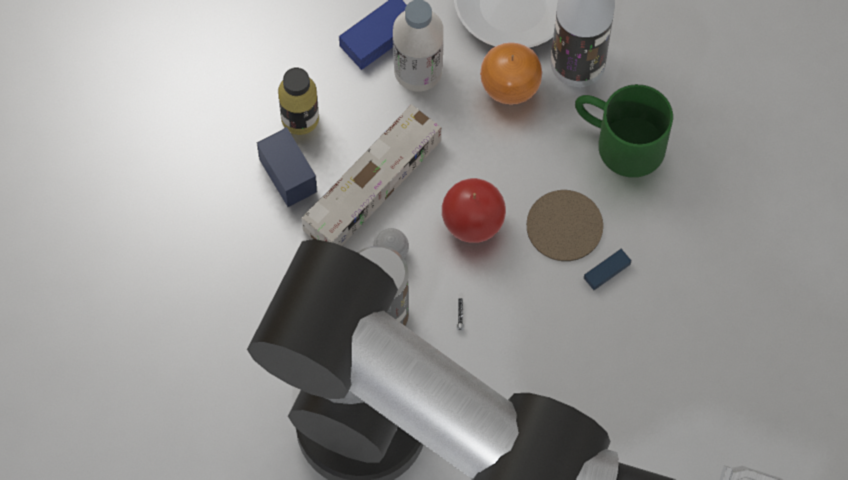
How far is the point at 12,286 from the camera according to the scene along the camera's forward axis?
2.585 metres

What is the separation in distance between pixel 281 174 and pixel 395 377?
44.2 centimetres

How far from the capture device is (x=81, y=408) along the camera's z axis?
252.9cm

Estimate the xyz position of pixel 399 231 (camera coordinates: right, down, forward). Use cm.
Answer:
(-2.7, -0.9, 257.7)

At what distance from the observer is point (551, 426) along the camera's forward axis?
7.261 feet

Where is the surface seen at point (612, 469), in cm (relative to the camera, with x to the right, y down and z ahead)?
(18.0, 21.9, 222.4)

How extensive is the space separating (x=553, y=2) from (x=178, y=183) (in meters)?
0.487

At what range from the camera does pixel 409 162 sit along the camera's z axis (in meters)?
2.611

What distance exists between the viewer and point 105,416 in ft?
8.285

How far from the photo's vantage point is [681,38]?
271.1 cm

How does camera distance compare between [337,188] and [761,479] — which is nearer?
[761,479]

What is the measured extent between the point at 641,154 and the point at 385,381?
0.511m

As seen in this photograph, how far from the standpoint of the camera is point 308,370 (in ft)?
7.321

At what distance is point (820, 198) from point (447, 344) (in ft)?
1.502

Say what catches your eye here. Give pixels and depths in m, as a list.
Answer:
- bottle (418, 47): 2.591 m

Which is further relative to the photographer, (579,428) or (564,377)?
(564,377)

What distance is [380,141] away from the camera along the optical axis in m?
2.617

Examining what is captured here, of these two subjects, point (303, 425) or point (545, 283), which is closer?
point (303, 425)
